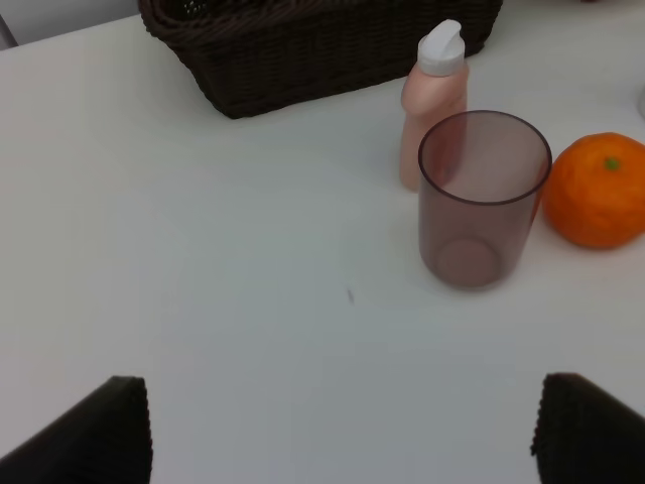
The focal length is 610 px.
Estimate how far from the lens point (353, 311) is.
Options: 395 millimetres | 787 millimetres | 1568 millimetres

395 millimetres

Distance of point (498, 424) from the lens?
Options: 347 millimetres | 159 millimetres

347 millimetres

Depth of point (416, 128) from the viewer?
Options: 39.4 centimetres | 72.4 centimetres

39.4 centimetres

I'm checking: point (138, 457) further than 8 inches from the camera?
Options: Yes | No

No

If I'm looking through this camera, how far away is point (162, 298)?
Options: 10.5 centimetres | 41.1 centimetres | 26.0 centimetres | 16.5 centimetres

41.1 centimetres

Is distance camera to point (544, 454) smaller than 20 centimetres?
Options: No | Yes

Yes

